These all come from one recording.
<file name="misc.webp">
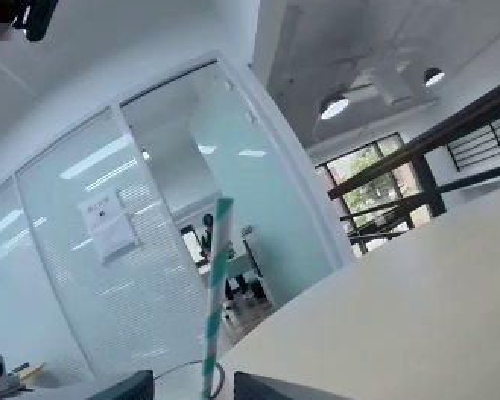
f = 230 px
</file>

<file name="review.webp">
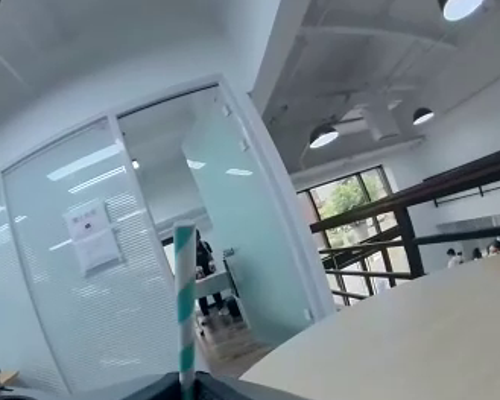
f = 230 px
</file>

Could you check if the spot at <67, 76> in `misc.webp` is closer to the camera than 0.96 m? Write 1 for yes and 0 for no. 0
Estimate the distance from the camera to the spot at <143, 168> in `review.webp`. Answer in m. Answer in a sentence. It's roughly 2.0 m from the lens.
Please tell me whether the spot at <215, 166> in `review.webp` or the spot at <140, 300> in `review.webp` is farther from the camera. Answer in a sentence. It's the spot at <215, 166> in `review.webp`.
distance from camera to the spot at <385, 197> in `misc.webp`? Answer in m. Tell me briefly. Depth: 6.0 m.
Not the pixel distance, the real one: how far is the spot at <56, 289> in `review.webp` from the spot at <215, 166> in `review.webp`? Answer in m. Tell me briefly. Somewhere around 1.7 m.
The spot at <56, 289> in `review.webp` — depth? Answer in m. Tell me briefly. Estimated at 1.2 m.
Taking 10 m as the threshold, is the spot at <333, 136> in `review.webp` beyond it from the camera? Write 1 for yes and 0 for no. 0
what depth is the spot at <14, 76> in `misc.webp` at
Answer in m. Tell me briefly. About 1.3 m from the camera.
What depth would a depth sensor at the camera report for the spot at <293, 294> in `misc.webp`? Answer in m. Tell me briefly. About 2.1 m.
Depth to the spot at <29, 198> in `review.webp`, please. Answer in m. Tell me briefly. 1.3 m.
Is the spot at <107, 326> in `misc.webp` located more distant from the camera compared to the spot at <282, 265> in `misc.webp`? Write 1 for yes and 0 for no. 0
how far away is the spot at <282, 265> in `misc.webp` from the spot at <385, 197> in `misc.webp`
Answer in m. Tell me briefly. Roughly 5.1 m.
